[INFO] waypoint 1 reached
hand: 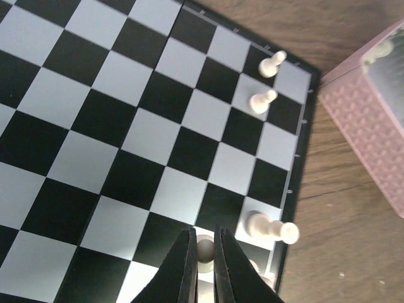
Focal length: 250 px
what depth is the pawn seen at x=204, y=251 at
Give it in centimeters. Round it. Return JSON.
{"estimate_cm": 10}
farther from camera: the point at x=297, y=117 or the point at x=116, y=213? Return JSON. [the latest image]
{"estimate": "point at x=297, y=117"}
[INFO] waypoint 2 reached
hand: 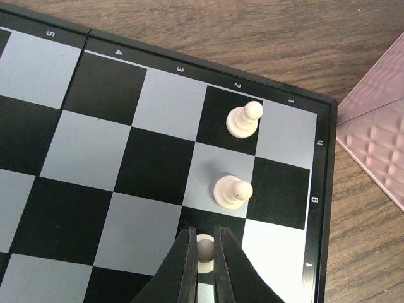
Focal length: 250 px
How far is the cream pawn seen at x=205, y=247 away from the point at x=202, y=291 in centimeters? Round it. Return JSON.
{"estimate_cm": 3}
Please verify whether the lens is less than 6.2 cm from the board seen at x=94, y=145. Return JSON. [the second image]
{"estimate": false}
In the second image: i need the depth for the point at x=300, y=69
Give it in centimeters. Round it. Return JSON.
{"estimate_cm": 16}
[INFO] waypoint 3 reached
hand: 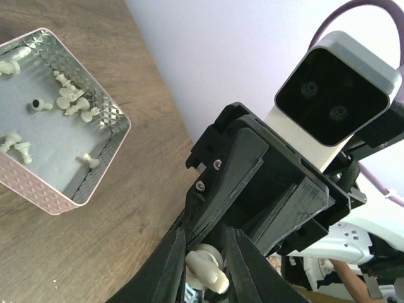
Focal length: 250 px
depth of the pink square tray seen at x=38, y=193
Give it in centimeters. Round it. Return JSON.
{"estimate_cm": 26}
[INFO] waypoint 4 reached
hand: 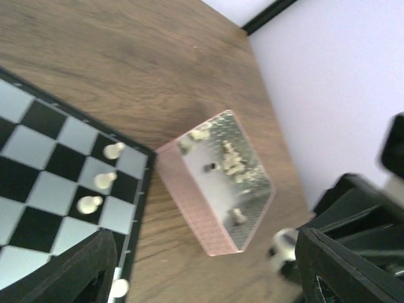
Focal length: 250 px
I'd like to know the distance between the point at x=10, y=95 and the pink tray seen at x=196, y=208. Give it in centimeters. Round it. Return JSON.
{"estimate_cm": 23}
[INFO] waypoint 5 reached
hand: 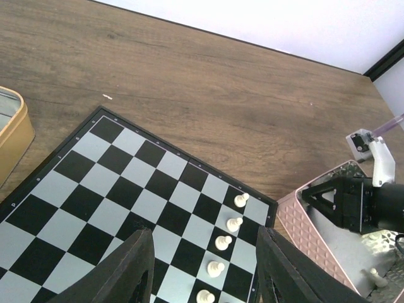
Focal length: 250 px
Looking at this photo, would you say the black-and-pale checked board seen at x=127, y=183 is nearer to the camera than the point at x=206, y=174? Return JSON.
{"estimate": true}
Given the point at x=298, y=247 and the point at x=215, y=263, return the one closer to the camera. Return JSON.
{"estimate": "point at x=215, y=263"}
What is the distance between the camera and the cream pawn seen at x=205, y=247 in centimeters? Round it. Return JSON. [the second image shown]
{"estimate_cm": 9}
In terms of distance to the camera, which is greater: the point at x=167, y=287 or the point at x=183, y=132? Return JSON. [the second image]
{"estimate": "point at x=183, y=132"}
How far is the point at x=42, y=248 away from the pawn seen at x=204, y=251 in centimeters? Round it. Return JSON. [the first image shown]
{"estimate_cm": 10}
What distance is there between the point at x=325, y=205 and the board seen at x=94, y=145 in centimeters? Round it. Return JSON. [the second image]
{"estimate_cm": 12}
